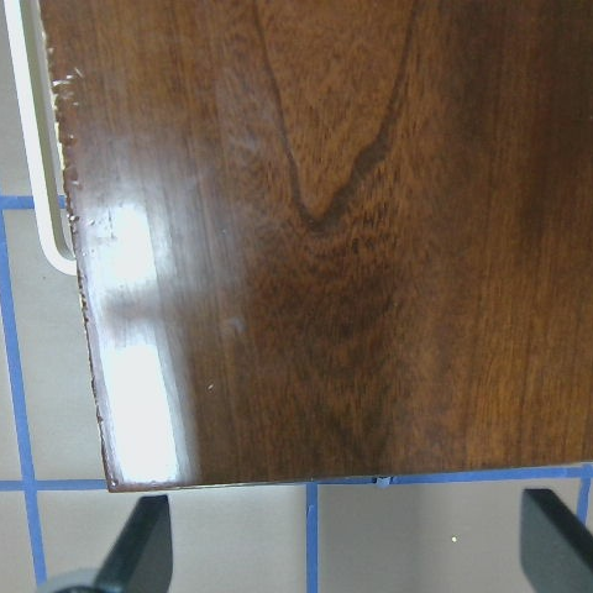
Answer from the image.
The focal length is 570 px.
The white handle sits 24.9 cm from the gripper's fingertips.
